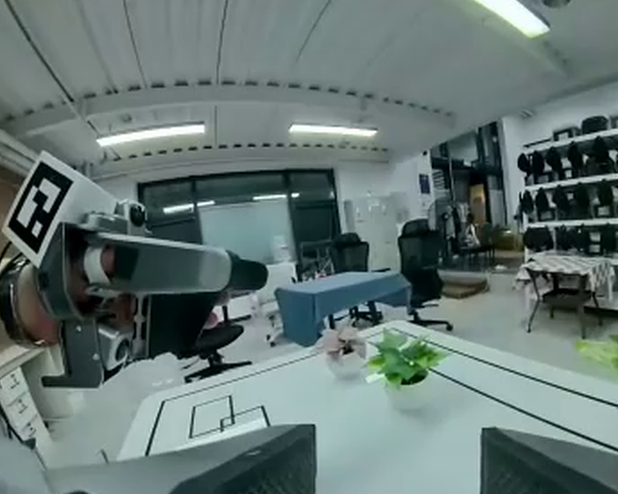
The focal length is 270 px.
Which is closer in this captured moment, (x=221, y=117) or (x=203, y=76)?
(x=203, y=76)

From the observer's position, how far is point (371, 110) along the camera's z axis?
3426 mm

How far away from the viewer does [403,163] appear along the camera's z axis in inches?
216.24

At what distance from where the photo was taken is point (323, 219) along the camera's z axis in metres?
5.463

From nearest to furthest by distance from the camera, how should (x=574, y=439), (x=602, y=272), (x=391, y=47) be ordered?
(x=574, y=439) < (x=602, y=272) < (x=391, y=47)

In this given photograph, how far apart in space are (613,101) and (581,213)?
4.439 metres

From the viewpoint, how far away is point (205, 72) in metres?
2.658

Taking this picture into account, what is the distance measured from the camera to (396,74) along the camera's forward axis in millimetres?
2806

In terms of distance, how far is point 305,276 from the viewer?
5248 mm

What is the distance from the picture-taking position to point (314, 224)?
5420mm

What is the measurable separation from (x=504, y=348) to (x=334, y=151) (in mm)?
4499

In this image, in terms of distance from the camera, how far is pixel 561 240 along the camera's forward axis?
1.962m

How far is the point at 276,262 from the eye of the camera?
15.968ft

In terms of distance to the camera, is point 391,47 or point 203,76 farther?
point 203,76

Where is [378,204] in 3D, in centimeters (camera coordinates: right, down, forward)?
(129.0, -82.8, 506.9)

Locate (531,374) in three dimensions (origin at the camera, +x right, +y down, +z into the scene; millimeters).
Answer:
(296, 172, 255)

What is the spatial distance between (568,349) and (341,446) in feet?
7.393

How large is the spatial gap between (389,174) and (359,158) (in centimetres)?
73.3

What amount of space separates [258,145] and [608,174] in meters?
4.899

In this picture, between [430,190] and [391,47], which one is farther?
[430,190]

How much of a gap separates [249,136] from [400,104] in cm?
234.1

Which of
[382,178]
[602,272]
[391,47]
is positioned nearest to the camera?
[602,272]

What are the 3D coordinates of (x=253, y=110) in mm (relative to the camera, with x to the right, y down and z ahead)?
(-782, -1776, 3575)
